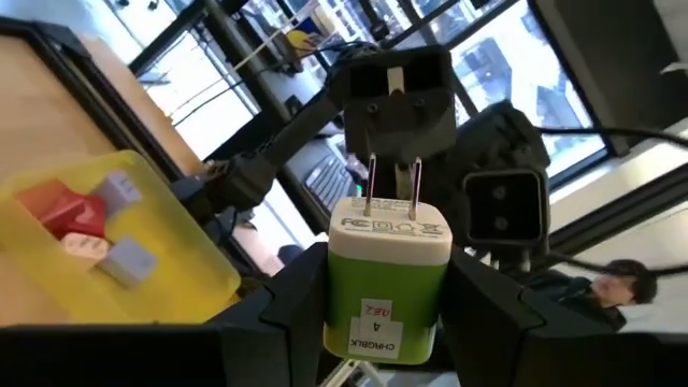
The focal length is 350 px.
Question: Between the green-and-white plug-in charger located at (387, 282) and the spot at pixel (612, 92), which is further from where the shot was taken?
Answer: the spot at pixel (612, 92)

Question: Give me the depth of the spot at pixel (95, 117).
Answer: roughly 553 millimeters

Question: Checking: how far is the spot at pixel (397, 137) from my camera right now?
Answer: roughly 177 millimeters

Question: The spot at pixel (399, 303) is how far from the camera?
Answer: roughly 90 millimeters

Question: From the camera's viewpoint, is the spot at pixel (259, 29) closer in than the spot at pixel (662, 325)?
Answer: yes

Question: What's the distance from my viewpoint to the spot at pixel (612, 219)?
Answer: roughly 491 millimeters

